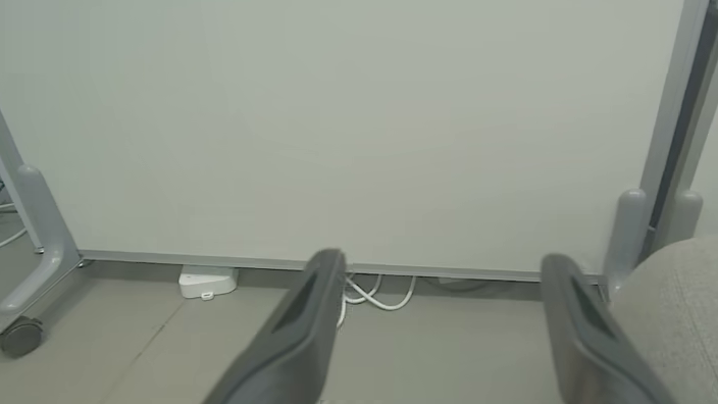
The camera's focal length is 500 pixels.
Distance of the spot at pixel [287, 93] relative to the spot at pixel [702, 211]? Answer in m. Answer: 0.627
Distance of the spot at pixel [142, 264] relative to the spot at pixel [420, 304]? Answer in m. Answer: 0.561
Distance of the spot at pixel [510, 147] relative to the spot at pixel [9, 99]? Answer in m. Answer: 0.744
Is the spot at pixel [287, 93] more remote from the camera than the spot at pixel [142, 264]? Write 1 for yes and 0 for no. Answer: 0
What's the z-distance of the spot at pixel [87, 228] from the camera? Answer in m. Answer: 0.939
Work out how far the spot at pixel [9, 99] is from the camera's viewpoint. Answer in m. Answer: 0.833
What depth would a depth sensor at the camera report for the spot at pixel [510, 147]? Answer in m. Answer: 0.685
Give me the depth of the spot at pixel [702, 211]. Answer in m. Answer: 0.667
